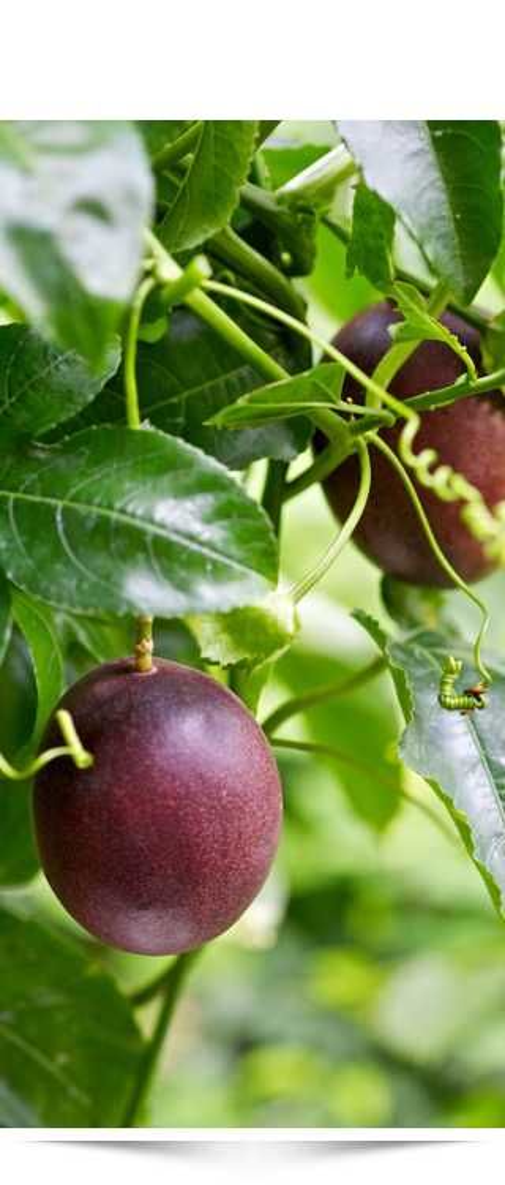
Please check if the dark purple fruit at <157, 808>'s width goes beyond 70 mm.
No
Depth comparison between the green leaf at <199, 395> and the dark purple fruit at <157, 808>: which is farther?
The green leaf
